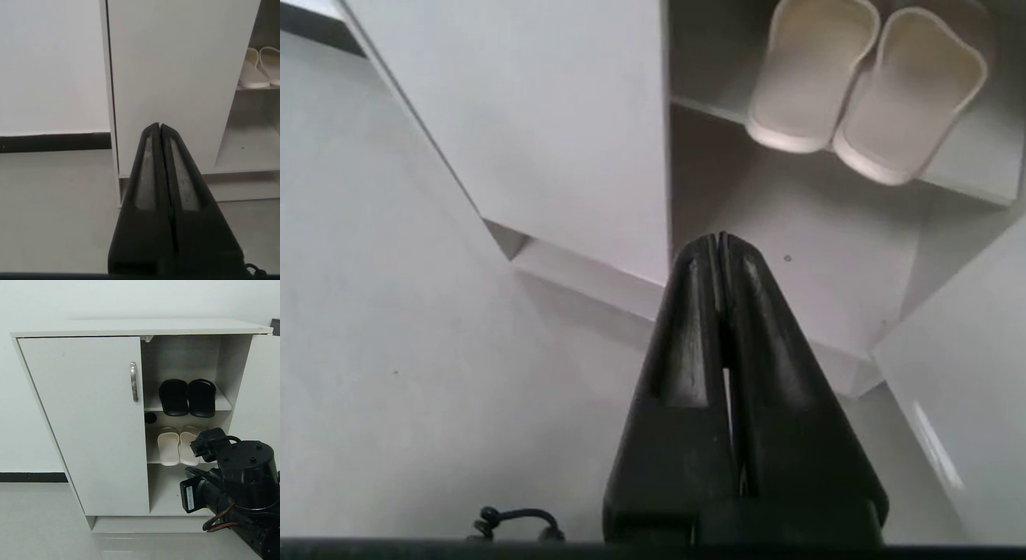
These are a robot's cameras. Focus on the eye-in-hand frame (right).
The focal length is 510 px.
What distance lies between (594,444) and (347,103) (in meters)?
0.857

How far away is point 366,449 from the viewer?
0.791 metres

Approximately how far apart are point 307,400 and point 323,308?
0.507ft

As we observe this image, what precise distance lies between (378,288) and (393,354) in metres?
0.124

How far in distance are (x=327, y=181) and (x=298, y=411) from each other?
1.463 feet

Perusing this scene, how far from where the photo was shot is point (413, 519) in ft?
2.444

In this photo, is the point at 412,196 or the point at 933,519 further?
the point at 412,196

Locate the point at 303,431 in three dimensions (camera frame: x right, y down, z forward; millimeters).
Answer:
(-537, 234, 811)

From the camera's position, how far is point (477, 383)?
812mm

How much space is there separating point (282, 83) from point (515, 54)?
3.354 ft

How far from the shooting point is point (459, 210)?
0.946 metres

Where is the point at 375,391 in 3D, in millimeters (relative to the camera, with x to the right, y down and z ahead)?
(-438, 176, 826)

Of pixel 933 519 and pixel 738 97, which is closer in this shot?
pixel 738 97

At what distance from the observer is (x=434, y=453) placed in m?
0.779

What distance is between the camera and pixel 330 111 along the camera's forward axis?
106.4 cm

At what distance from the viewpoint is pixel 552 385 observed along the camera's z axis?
2.626 feet

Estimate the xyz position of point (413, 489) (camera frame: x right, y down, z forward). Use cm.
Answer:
(-34.9, 30.7, 76.2)

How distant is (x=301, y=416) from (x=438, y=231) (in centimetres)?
36.0

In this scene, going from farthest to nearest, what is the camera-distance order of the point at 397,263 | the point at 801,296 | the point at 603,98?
the point at 397,263
the point at 801,296
the point at 603,98

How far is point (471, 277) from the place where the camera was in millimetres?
883

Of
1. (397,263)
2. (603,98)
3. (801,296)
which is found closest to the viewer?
(603,98)

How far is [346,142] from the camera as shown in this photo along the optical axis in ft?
3.440

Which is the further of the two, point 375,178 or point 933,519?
point 375,178
